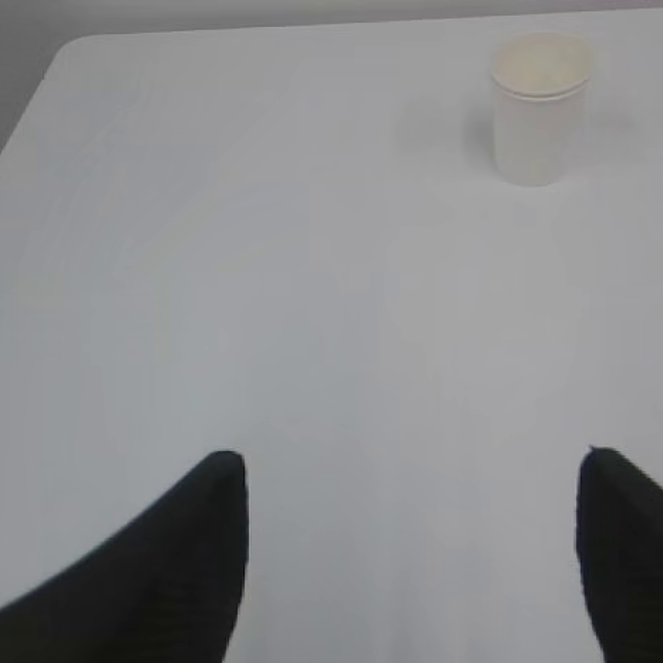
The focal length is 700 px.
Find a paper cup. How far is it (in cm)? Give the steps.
Position in the image: (539, 70)
Opposite edges: (542, 33), (542, 184)
Apparent size = 184 - 33 = 151 px
True size ≈ 10.2 cm
Depth = focal length × true size / apparent size = 700 × 10.2 / 151 = 47.3 cm
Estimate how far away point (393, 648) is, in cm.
32.2
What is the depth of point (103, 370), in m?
0.433
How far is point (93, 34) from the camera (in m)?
0.714
